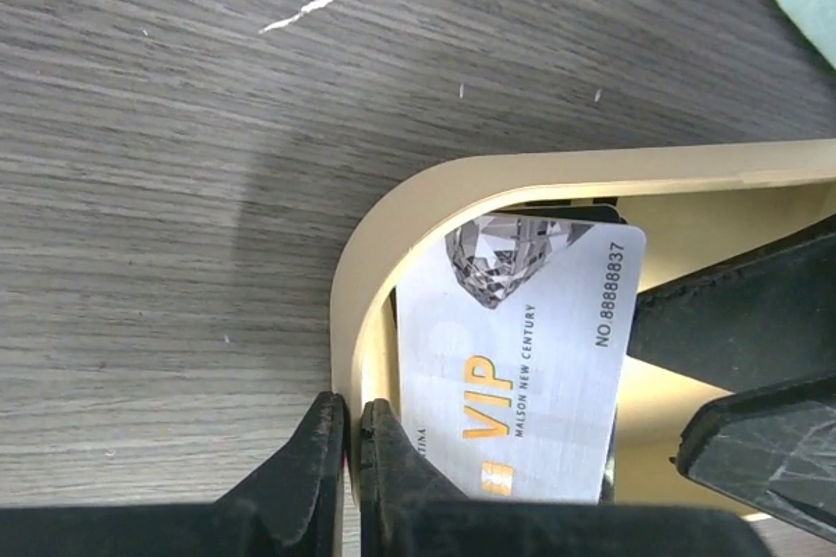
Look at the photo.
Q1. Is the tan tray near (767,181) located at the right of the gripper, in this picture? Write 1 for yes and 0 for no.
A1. 1

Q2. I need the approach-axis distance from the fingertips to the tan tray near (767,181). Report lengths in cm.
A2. 2.3 cm ahead.

